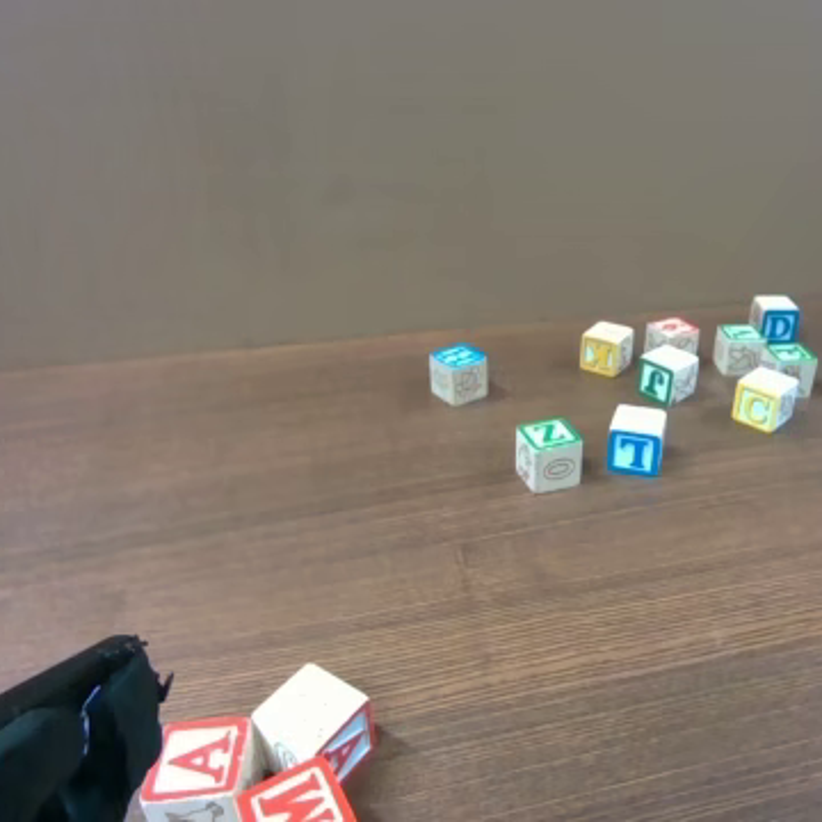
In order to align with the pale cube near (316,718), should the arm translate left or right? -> Left
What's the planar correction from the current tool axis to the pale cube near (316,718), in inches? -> Left 2.7in; down 5.3in
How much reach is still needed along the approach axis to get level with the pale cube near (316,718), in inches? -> 4.4in
